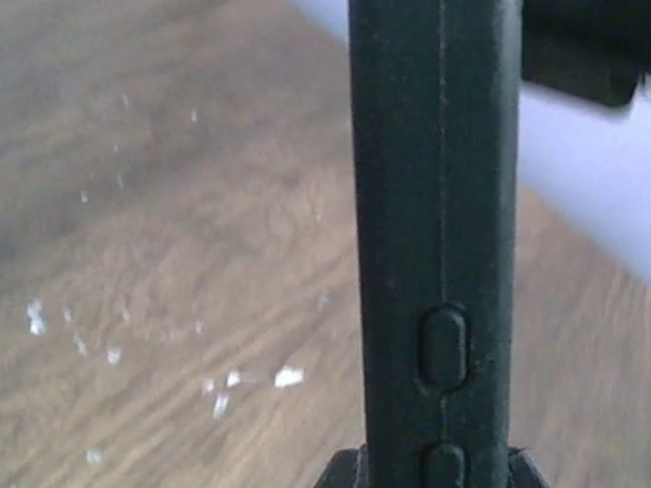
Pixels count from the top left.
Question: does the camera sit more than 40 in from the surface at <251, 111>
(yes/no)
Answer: no

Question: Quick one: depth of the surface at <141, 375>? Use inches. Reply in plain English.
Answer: The surface at <141, 375> sits about 17.5 in away.

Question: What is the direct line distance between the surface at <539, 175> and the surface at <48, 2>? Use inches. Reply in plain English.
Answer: Around 20.8 in.

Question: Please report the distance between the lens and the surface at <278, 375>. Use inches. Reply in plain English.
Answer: Maybe 19.0 in.

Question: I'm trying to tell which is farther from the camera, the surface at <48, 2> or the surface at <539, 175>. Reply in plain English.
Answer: That would be the surface at <539, 175>.

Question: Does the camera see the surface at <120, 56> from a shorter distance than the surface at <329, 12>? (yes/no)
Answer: yes

